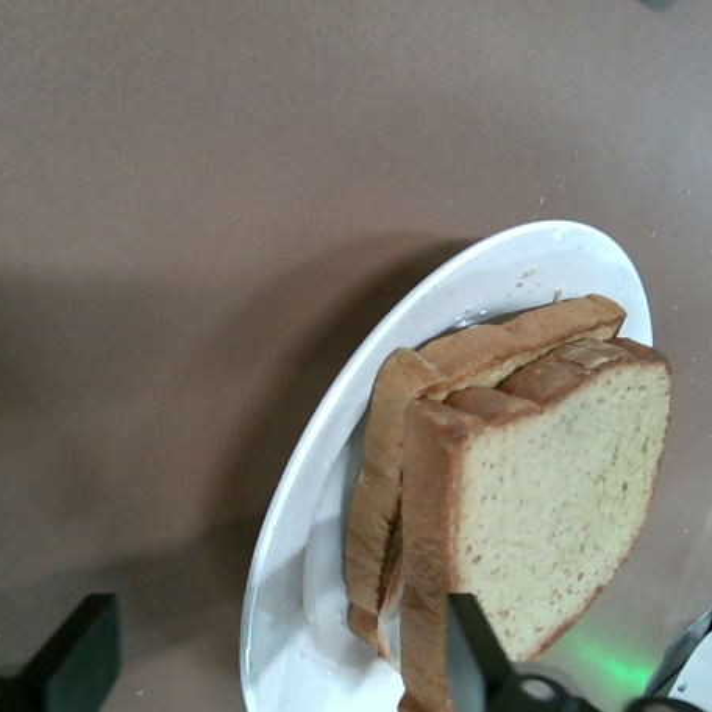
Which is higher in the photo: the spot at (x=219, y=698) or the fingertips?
the fingertips
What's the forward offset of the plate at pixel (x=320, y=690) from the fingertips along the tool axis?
about 2 inches
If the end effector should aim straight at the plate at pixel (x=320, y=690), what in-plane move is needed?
right 0 inches, down 2 inches
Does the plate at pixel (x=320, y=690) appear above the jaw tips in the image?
no
